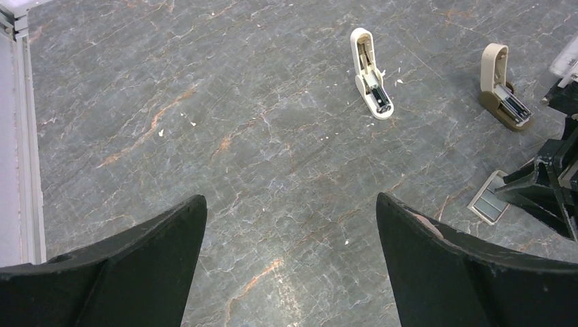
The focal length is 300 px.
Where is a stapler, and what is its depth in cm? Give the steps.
Pixel: (368, 74)
Edge pixels: (354, 30), (382, 119)
Span in the image = sqrt((382 - 354)**2 + (119 - 30)**2) = 93 px
Physical span ~ 11.2 cm
Distance = focal length * physical span / span in the image = 300 * 11.2 / 93 = 36.1 cm
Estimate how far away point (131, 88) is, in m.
0.435
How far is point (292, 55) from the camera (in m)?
0.420
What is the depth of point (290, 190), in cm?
36.6
